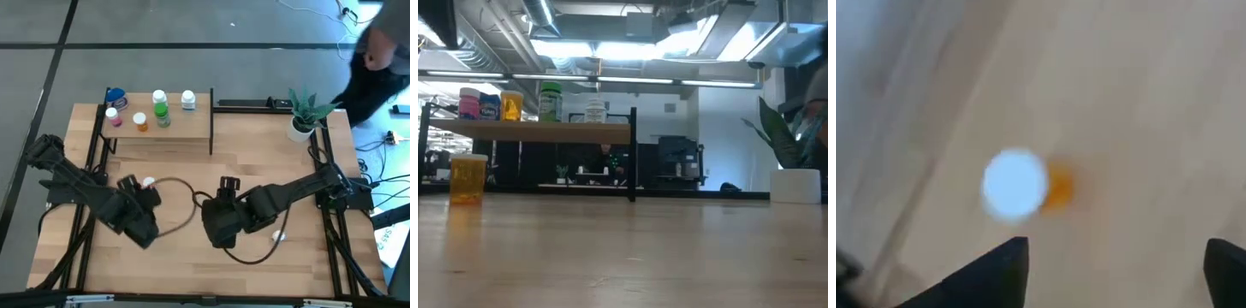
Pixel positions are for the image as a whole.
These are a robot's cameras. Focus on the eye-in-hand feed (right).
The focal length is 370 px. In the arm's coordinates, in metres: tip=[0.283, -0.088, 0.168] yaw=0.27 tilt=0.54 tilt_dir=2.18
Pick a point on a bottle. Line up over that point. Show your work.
Bottle: at (1019, 184)
Spot straight below the gripper: (1138, 246)
Gap right in the picture: about -0.070 m
Gap up in the picture: about 0.039 m
Picture right, in the arm's axes = (cos(yaw), sin(yaw)) = (cos(0.27), sin(0.27)) = (0.964, 0.267)
Picture up, in the arm's axes = (-sin(yaw), cos(yaw)) = (-0.267, 0.964)
Move = gap right * picture right + gap up * picture up = -0.070 * (0.964, 0.267) + 0.039 * (-0.267, 0.964) = (-0.078, 0.019) m
Goal = tip + move = (0.283, -0.088) + (-0.078, 0.019) = (0.205, -0.069) m
Distance to move = sqrt((-0.078)^2 + 0.019^2) = 0.080 m
Already lined up (within 0.02 m)? 0.080 >= 0.02, so no
